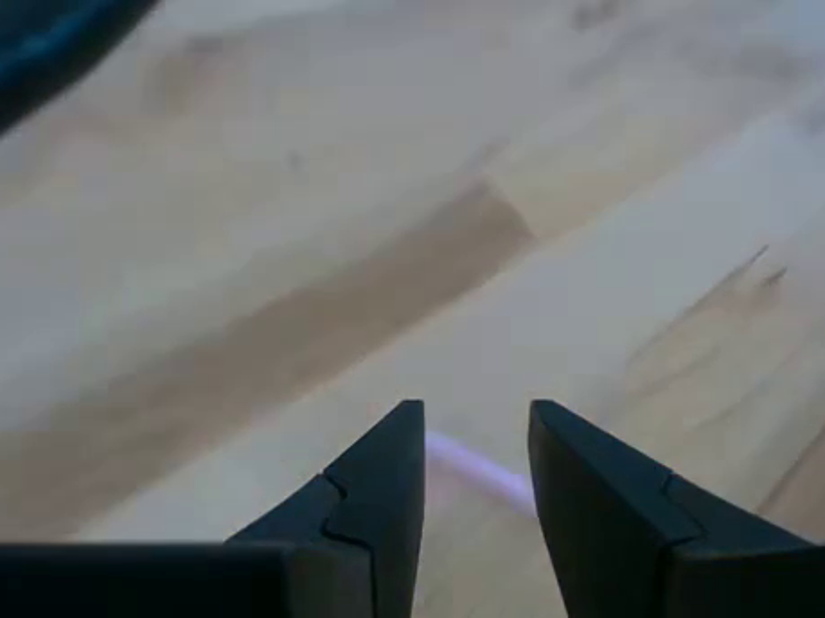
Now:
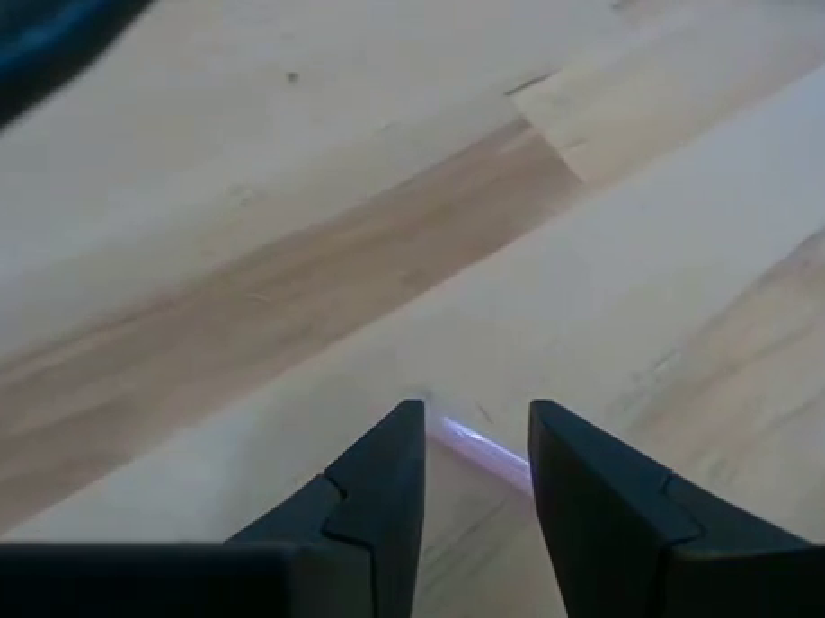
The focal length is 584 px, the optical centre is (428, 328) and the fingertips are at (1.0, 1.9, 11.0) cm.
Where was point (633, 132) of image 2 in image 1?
[578, 191]
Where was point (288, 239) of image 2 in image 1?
[291, 295]
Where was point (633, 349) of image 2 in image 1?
[578, 369]
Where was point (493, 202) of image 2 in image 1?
[458, 257]
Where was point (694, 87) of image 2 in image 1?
[633, 149]
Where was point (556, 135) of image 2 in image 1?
[511, 198]
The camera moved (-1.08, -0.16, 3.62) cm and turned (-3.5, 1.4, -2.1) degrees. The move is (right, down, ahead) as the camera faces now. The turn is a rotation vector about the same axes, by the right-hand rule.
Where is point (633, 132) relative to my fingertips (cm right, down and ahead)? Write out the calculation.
In image 1: (578, 191)
Lens distortion: small
With the camera's turn undone = (578, 191) rotated by (3.5, -1.4, 2.1) degrees = (571, 159)
Parallax in x = 571 - 633 = -62 px
Pixels from centre = 571 - 428 = 143 px
Depth = (focal length × move right - pixels from centre × move ahead) / parallax = (584 × (-1.08) - 143 × 3.62) / (-62) = (-630.72 - 517.66) / (-62) = -1148.38 / (-62) = 18.5 cm
Right of the camera = (x - centre x) × depth / focal length = (633 - 428) × 18.5 / 584 = 6.5 cm
Down from the camera = (y - centre y) × depth / focal length = (132 - 328) × 18.5 / 584 = -6.2 cm
From the fingertips = (right, down, depth) - fingertips = (6.5, -6.2, 18.5) - (1.0, 1.9, 11.0) = (5.5, -8.1, 7.5) cm
If I closed now, would that point be between the fingertips? no
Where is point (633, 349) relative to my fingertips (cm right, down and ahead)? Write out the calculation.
In image 1: (578, 369)
Lens distortion: small
With the camera's turn undone = (578, 369) rotated by (3.5, -1.4, 2.1) degrees = (562, 338)
Parallax in x = 562 - 633 = -71 px
Pixels from centre = 562 - 428 = 134 px
Depth = (focal length × move right - pixels from centre × move ahead) / parallax = (584 × (-1.08) - 134 × 3.62) / (-71) = (-630.72 - 485.08) / (-71) = -1115.8 / (-71) = 15.7 cm
Right of the camera = (x - centre x) × depth / focal length = (633 - 428) × 15.7 / 584 = 5.5 cm
Down from the camera = (y - centre y) × depth / focal length = (349 - 328) × 15.7 / 584 = 0.6 cm
From the fingertips = (right, down, depth) - fingertips = (5.5, 0.6, 15.7) - (1.0, 1.9, 11.0) = (4.5, -1.3, 4.7) cm
If I closed now, would that point be between the fingertips? no
